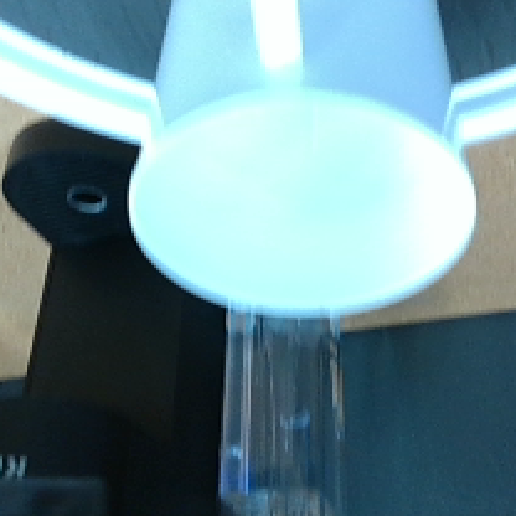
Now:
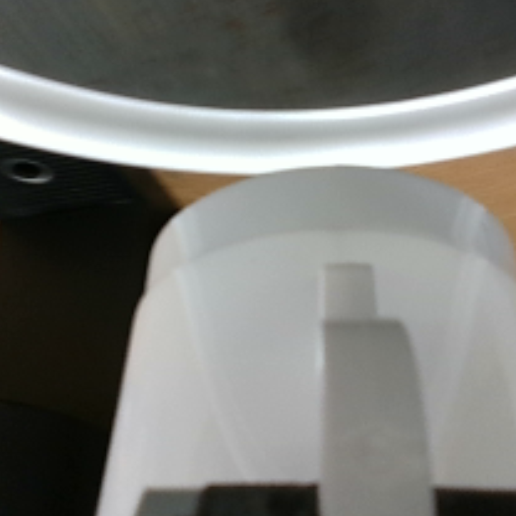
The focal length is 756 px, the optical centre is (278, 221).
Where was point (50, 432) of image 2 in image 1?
[102, 426]
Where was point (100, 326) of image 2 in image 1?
[146, 343]
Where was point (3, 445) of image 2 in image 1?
[60, 433]
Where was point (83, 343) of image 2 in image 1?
[130, 358]
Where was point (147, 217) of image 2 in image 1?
hidden
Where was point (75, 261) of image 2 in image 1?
[125, 285]
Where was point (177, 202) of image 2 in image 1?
hidden
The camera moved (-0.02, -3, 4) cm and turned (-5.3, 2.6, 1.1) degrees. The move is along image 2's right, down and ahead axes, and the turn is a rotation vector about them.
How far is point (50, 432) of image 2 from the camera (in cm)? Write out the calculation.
Same point in image 1: (102, 426)
Lens distortion: small
Without the rotation = (102, 426) rotated by (5.3, -2.6, -1.1) degrees = (73, 358)
Parallax in y = 358 - 432 = -74 px
Pixels from centre = 358 - 221 = 137 px
Depth = (focal length · move down - pixels from centre · move ahead) / parallax = (756 · (-3) - 137 · 4) / (-74) = (-2268 - 548) / (-74) = -2816 / (-74) = 38.1 cm
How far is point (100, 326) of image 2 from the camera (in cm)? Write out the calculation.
Same point in image 1: (146, 343)
Lens distortion: small
Without the rotation = (146, 343) rotated by (5.3, -2.6, -1.1) degrees = (114, 276)
Parallax in y = 276 - 326 = -50 px
Pixels from centre = 276 - 221 = 55 px
Depth = (focal length · move down - pixels from centre · move ahead) / parallax = (756 · (-3) - 55 · 4) / (-50) = (-2268 - 220) / (-50) = -2488 / (-50) = 49.8 cm
